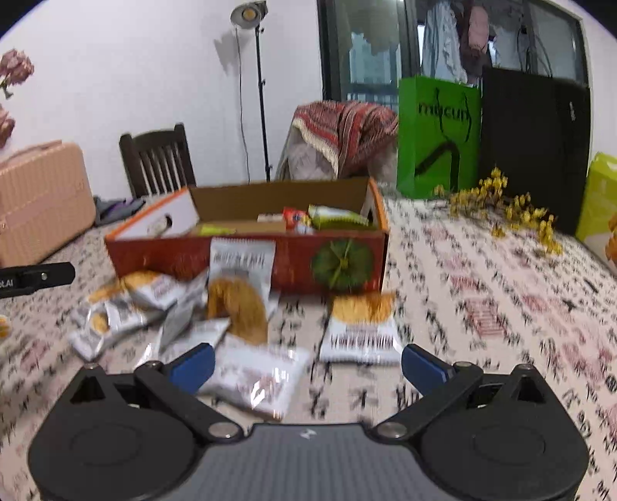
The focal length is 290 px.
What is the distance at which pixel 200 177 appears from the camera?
1395 millimetres

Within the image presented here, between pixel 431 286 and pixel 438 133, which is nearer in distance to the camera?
pixel 431 286

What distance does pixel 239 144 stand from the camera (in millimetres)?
1828

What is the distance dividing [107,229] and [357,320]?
2.042 feet

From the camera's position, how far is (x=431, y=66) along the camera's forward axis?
1.844 meters

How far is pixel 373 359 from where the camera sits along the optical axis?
0.206 meters

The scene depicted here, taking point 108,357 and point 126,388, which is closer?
point 126,388

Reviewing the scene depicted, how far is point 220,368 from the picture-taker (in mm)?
193

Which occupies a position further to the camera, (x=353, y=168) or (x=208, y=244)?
(x=353, y=168)

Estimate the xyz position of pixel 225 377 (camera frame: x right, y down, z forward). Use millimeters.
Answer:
(-59, 69, 186)

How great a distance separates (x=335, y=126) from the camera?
109.0cm

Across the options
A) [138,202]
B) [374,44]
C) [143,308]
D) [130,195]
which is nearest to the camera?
[143,308]

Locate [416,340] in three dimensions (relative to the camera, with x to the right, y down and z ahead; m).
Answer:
(0.090, 0.052, 0.227)

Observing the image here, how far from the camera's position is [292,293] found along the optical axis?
0.290 metres

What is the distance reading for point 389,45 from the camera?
149.6cm

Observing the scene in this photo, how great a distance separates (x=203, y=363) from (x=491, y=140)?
64.3cm

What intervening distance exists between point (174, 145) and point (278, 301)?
3.813ft

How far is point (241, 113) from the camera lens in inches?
66.12

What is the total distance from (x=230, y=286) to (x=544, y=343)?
0.959ft

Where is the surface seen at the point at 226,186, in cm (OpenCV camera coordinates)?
(-14.3, -15.9, 46.5)

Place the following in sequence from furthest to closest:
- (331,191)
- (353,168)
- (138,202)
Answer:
(353,168) > (138,202) > (331,191)

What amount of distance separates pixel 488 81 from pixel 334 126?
77.1 centimetres

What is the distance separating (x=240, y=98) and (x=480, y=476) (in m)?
2.059
